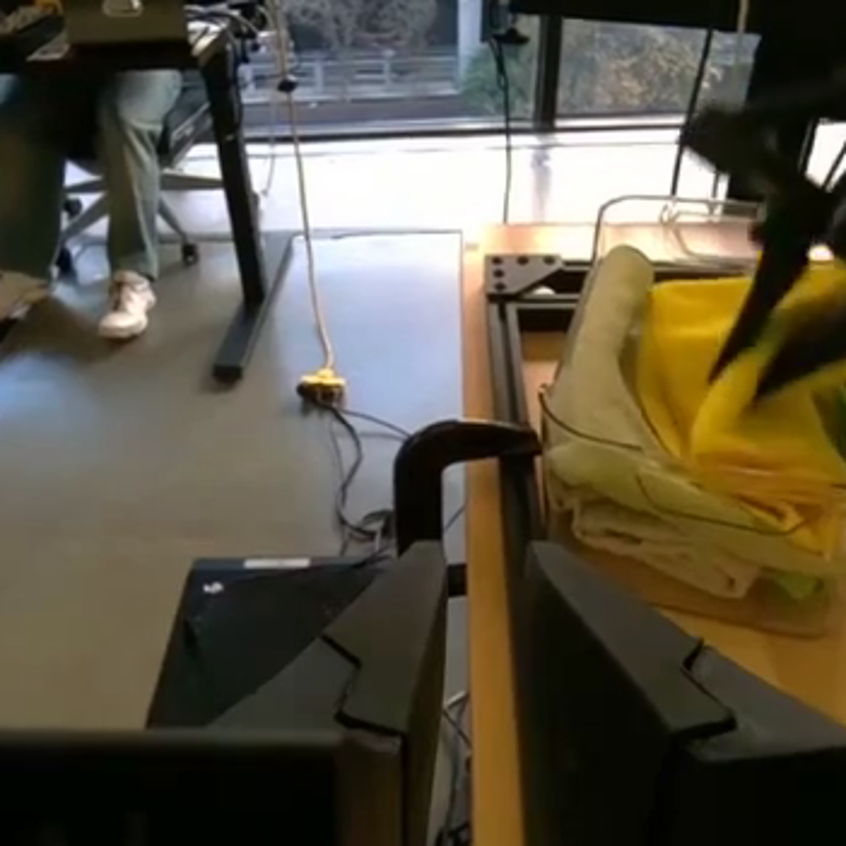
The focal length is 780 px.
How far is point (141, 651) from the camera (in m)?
1.351
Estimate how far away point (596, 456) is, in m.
0.340
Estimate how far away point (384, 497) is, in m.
1.635
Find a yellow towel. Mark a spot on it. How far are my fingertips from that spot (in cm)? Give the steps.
Where the fingertips would meet: at (488, 578), depth ≈ 11.0 cm
Yellow towel: at (755, 449), depth ≈ 34.8 cm
Forward = object depth − fingertip depth = 34.8 − 11.0 = 23.8 cm
Right of the fingertips ≈ 14.2 cm
Down from the fingertips ≈ -1.6 cm
Distance = √(forward² + right² + down²) = √(23.8² + 14.2² + (-1.6)²) = 27.8 cm
